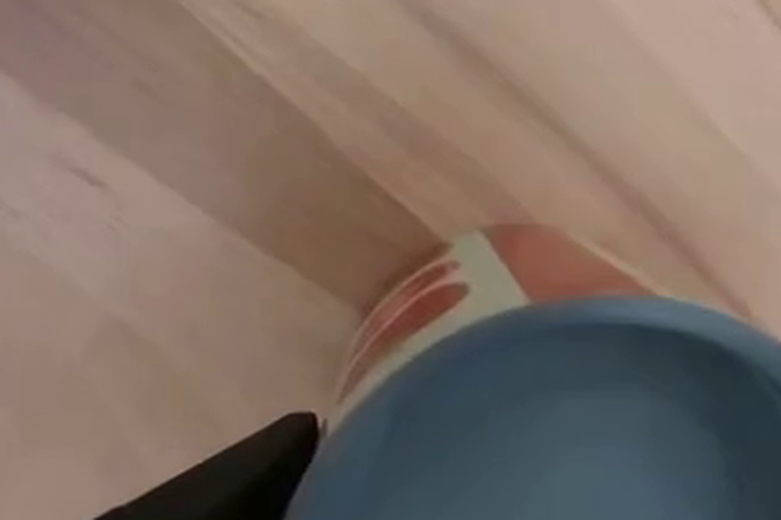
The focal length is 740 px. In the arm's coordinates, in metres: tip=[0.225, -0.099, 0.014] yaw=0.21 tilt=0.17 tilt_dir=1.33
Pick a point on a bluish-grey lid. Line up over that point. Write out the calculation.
Bluish-grey lid: pixel (575, 514)
Spot straight below the gripper: (558, 439)
Error right in the picture ≈ -0.001 m
Error up in the picture ≈ -0.002 m
Picture right, in the arm's axes = (cos(yaw), sin(yaw)) = (cos(0.21), sin(0.21)) = (0.978, 0.208)
Picture up, in the arm's axes = (-sin(yaw), cos(yaw)) = (-0.208, 0.978)
Move = error right × picture right + error up × picture up = -0.001 × (0.978, 0.208) + (-0.002) × (-0.208, 0.978) = (-0.001, -0.002) m
Goal = tip + move = (0.225, -0.099) + (-0.001, -0.002) = (0.224, -0.101) m
Length of the move = √((-0.001)² + (-0.002)²) = 0.002 m
Lined up before moving (within 0.02 m)? 0.002 < 0.02, so yes
